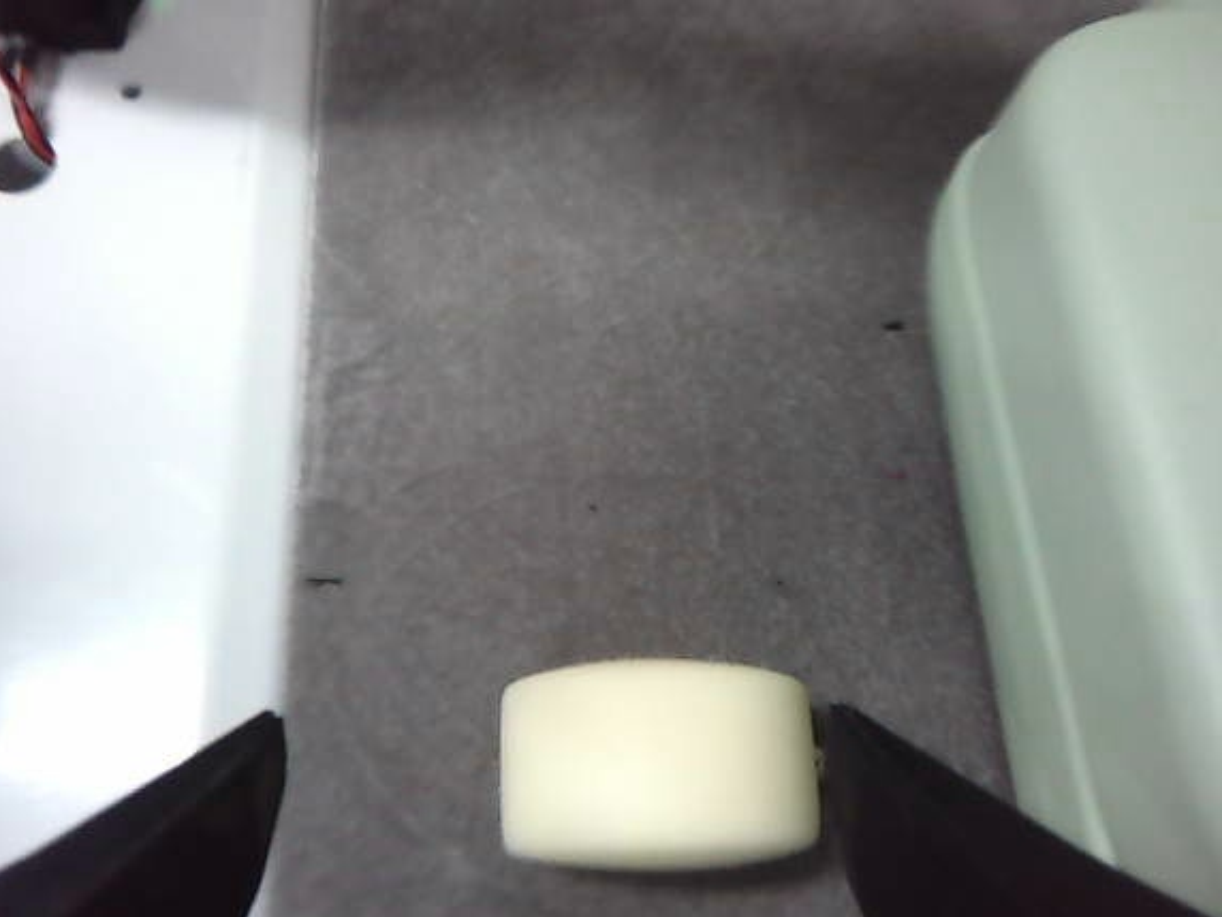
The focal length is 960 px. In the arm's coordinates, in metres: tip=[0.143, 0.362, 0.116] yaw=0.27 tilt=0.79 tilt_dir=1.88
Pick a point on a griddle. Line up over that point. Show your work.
Griddle: pixel (1105, 428)
Going straight down, the gripper lands at: (567, 799)
Error right in the image ≈ 0.082 m
Error up in the image ≈ 0.049 m
Image right, in the arm's axes = (cos(yaw), sin(yaw)) = (cos(0.27), sin(0.27)) = (0.964, 0.267)
Image up, in the arm's axes = (-sin(yaw), cos(yaw)) = (-0.267, 0.964)
Move = error right * image right + error up * image up = 0.082 * (0.964, 0.267) + 0.049 * (-0.267, 0.964) = (0.066, 0.069) m
New position = tip + move = (0.143, 0.362) + (0.066, 0.069) = (0.209, 0.431) m
Length of the move = sqrt(0.066^2 + 0.069^2) = 0.095 m
Lined up before the move (within 0.02 m)? 0.095 >= 0.02, so no
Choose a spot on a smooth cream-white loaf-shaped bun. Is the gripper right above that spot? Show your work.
Smooth cream-white loaf-shaped bun: pixel (656, 762)
Going straight down, the gripper lands at: (567, 799)
Error right in the image ≈ 0.016 m
Error up in the image ≈ 0.007 m
Image right, in the arm's axes = (cos(yaw), sin(yaw)) = (cos(0.27), sin(0.27)) = (0.964, 0.267)
Image up, in the arm's axes = (-sin(yaw), cos(yaw)) = (-0.267, 0.964)
Move = error right * image right + error up * image up = 0.016 * (0.964, 0.267) + 0.007 * (-0.267, 0.964) = (0.014, 0.011) m
New position = tip + move = (0.143, 0.362) + (0.014, 0.011) = (0.157, 0.373) m
Length of the move = sqrt(0.014^2 + 0.011^2) = 0.018 m
Lined up (within 0.02 m)? 0.018 < 0.02, so yes
